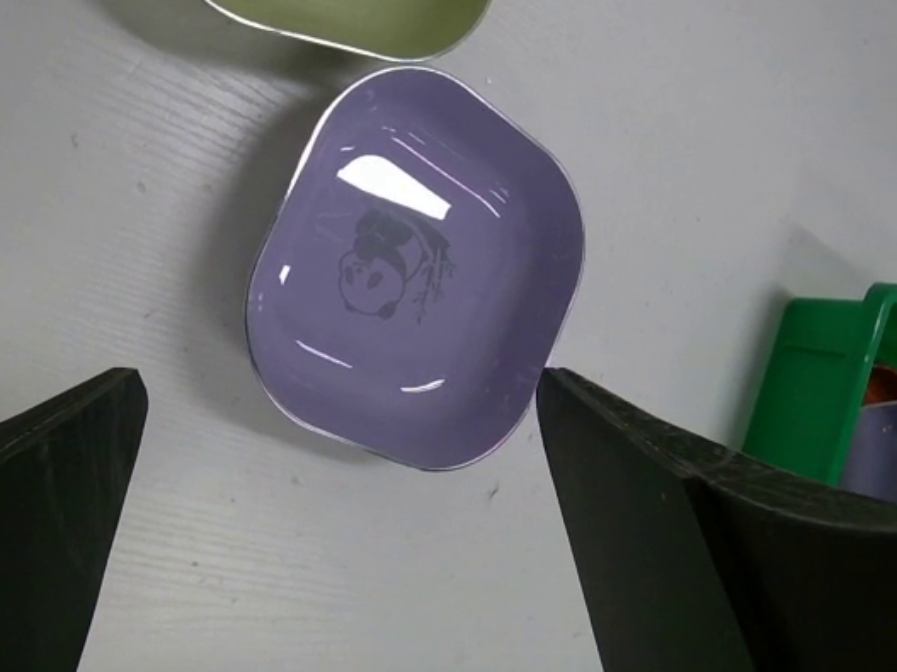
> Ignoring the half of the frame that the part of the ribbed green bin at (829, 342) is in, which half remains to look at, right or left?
left
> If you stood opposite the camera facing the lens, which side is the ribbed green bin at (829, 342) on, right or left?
left
